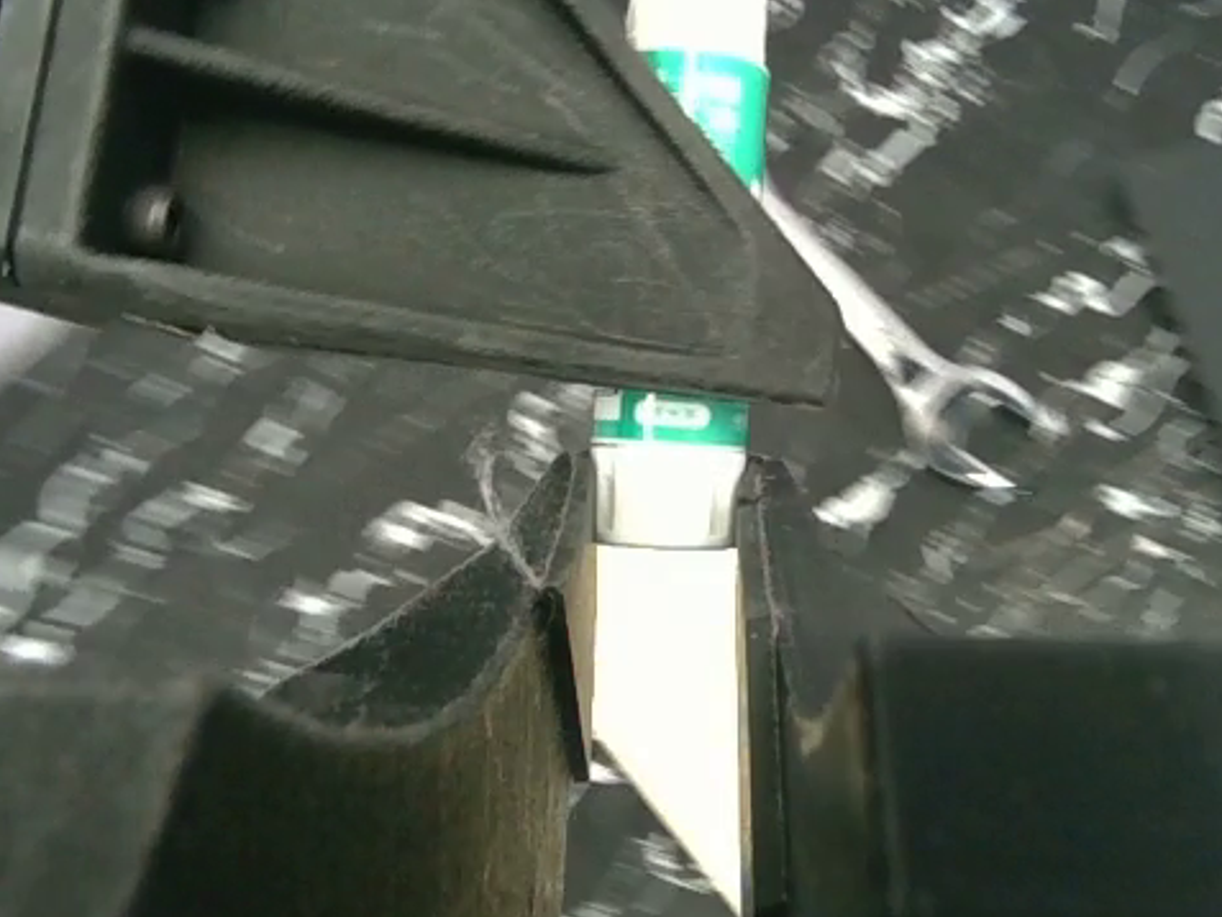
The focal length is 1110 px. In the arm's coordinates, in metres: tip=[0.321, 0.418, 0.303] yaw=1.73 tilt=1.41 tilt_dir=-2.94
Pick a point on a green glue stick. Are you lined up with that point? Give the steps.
Green glue stick: at (695, 16)
Where the gripper would land if lowered vertically: (673, 480)
Error right in the picture ≈ 0.015 m
Error up in the picture ≈ 0.046 m
Picture right, in the arm's axes = (cos(yaw), sin(yaw)) = (cos(1.73), sin(1.73)) = (-0.159, 0.987)
Picture up, in the arm's axes = (-sin(yaw), cos(yaw)) = (-0.987, -0.159)
Move = error right × picture right + error up × picture up = 0.015 × (-0.159, 0.987) + 0.046 × (-0.987, -0.159) = (-0.048, 0.007) m
New position = tip + move = (0.321, 0.418) + (-0.048, 0.007) = (0.273, 0.425) m
Length of the move = √((-0.048)² + 0.007²) = 0.049 m
Lined up (within 0.02 m)? 0.049 ≥ 0.02, so no
